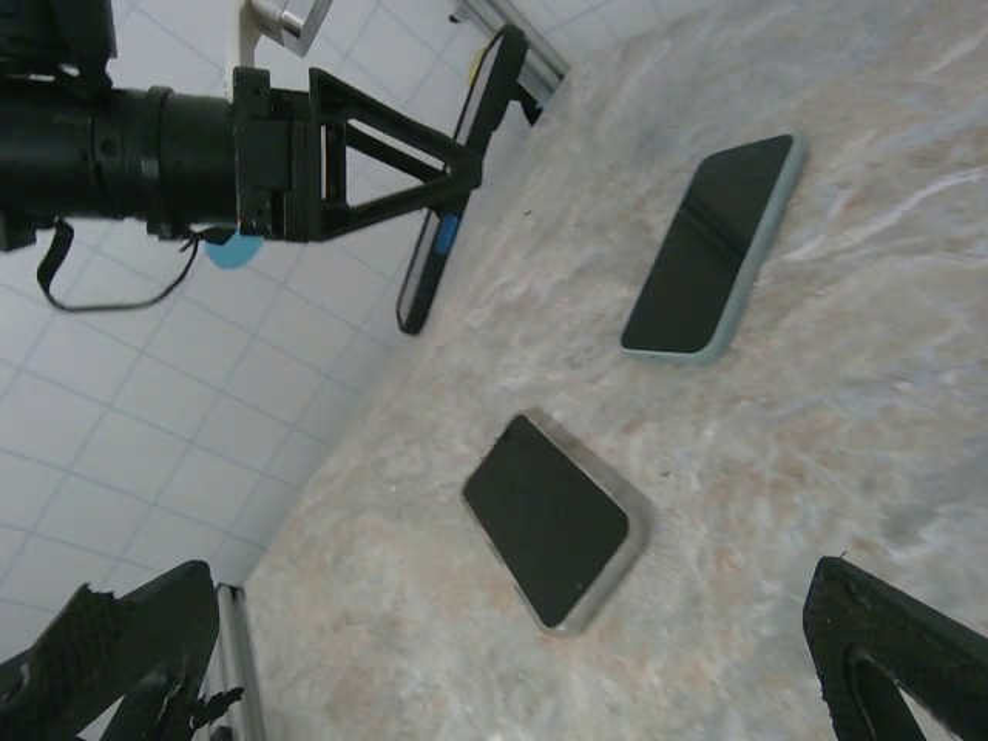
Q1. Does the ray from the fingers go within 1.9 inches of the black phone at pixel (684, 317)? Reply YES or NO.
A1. NO

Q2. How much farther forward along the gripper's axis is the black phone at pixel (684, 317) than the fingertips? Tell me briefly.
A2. 9.8 inches.

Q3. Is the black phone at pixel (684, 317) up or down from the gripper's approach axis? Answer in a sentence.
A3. You'd move down.

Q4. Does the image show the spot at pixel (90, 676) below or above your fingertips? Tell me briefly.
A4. The spot at pixel (90, 676) appears below the fingertips in the image.

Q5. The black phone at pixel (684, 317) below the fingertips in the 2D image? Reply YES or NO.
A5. NO.

